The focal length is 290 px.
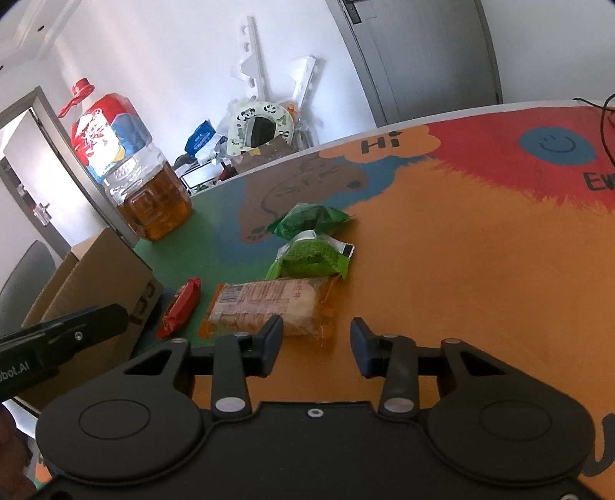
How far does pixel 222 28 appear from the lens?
1.283m

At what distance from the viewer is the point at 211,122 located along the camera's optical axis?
1.789 meters

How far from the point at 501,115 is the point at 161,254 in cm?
50.9

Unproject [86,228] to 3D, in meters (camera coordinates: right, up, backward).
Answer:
(-2.392, 0.274, -2.286)

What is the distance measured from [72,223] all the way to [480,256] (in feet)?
11.098

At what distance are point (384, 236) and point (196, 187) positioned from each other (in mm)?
1940

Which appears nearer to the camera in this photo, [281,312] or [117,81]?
[281,312]

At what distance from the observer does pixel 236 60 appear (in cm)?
144.7

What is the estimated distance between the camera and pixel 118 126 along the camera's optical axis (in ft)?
0.986

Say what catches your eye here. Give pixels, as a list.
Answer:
- clear-wrapped cracker pack (268, 305)

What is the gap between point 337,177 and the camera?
31.6cm

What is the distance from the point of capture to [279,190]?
1.156ft

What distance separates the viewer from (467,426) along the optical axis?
1.79 inches

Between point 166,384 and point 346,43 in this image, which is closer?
point 166,384

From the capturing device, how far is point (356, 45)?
1.316m

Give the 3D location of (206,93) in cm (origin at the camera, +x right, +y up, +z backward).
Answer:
(-73.5, 108.9, -162.2)

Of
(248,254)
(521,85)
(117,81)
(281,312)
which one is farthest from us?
(117,81)

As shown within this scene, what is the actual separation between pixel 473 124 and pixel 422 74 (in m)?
1.473
